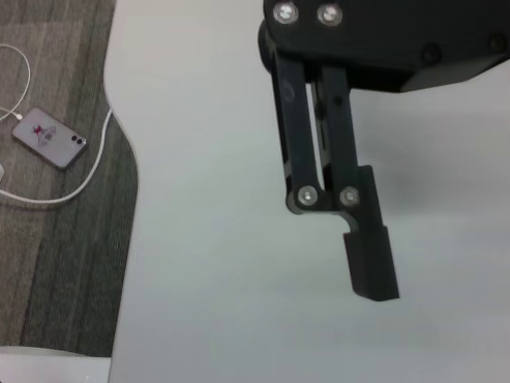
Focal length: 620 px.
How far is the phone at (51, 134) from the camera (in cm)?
116.2
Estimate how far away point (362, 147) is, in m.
0.259
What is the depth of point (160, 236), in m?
0.256
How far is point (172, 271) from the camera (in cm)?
24.9
